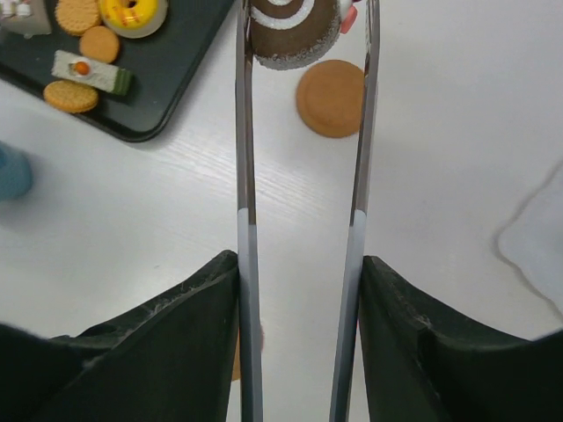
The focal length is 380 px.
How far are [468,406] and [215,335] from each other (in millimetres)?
66

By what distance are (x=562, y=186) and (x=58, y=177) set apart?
0.572 m

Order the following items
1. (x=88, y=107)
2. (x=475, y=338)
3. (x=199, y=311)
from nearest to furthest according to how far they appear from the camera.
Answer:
(x=475, y=338) < (x=199, y=311) < (x=88, y=107)

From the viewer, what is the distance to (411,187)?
0.425 m

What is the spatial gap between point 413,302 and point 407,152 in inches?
14.44

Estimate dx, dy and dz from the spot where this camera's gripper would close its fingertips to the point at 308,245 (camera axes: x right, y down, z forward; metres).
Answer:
(0.023, 0.021, 0.276)

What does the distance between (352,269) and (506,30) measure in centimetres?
44.6

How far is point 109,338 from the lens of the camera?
6.5 cm

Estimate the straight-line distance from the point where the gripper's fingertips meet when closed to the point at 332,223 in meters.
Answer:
0.281

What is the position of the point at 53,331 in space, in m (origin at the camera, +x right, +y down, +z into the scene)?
(-0.249, 0.131, 0.429)

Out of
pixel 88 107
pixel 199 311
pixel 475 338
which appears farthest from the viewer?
pixel 88 107

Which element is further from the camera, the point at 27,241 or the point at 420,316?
the point at 27,241

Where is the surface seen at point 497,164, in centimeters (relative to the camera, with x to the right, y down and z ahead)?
(25.1, -5.4, 42.3)

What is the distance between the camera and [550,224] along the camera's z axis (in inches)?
16.26

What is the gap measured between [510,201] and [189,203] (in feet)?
1.204

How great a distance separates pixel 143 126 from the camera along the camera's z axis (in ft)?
1.419

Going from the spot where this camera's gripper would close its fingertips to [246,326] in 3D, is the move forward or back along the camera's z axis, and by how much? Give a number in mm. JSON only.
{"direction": "back", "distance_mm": 19}

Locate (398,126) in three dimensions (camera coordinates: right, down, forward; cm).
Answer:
(13.5, -9.7, 42.7)

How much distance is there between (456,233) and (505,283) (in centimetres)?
8.1

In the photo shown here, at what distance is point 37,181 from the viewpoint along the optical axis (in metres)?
0.435

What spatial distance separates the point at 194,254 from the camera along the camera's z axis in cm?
42.8

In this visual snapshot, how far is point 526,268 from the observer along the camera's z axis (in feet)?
1.354

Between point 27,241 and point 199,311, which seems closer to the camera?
point 199,311

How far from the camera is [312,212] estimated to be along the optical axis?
42.6 cm

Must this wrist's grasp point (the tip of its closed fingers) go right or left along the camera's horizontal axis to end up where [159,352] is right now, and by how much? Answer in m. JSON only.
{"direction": "left", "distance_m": 0.027}

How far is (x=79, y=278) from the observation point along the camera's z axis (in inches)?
16.94

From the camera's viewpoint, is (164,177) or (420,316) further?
(164,177)
